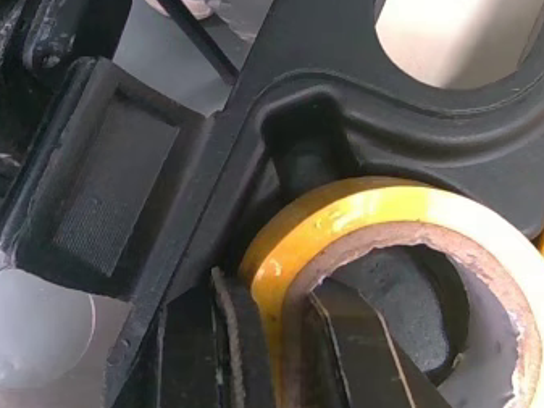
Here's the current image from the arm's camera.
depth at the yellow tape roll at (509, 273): 99 millimeters.
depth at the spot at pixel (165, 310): 85 millimeters.
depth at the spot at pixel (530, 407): 98 millimeters.
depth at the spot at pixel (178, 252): 101 millimeters.
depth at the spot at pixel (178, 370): 70 millimeters.
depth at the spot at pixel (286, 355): 90 millimeters.
